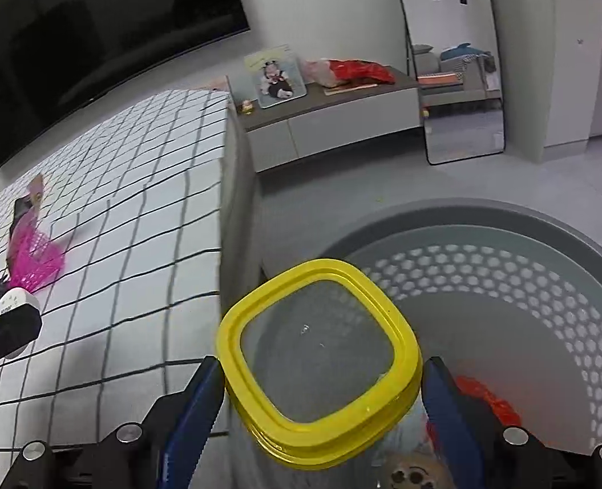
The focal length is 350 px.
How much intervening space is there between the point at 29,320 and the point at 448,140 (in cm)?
157.5

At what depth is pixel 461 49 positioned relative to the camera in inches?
46.88

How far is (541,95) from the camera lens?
44.13 inches

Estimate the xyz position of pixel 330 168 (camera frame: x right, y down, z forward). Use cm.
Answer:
(13.3, -34.9, 158.4)

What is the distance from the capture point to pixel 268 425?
0.309 ft

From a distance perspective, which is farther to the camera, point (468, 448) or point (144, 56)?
point (144, 56)

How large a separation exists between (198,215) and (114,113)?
1.407 m

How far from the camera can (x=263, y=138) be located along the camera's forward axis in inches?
51.37

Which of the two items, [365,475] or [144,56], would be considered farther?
[144,56]

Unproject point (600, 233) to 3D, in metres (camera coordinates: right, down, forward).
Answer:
(1.118, -0.081, 0.969)

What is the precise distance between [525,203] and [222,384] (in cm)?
140.5

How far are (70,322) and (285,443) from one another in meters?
0.206

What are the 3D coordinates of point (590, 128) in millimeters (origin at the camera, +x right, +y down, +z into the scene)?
(1373, -616, 1203)

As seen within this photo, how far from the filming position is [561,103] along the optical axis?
1.106 metres

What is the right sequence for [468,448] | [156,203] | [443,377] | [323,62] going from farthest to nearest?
[323,62] > [156,203] > [443,377] > [468,448]

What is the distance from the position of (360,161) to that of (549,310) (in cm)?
141.3

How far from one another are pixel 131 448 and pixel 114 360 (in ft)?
0.440

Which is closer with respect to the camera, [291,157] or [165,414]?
[165,414]

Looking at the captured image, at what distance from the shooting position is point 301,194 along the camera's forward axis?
4.882 ft

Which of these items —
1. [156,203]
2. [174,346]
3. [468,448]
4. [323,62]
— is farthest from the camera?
[323,62]

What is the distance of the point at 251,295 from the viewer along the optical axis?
131mm

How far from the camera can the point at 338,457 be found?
93 millimetres

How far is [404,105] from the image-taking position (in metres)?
1.285
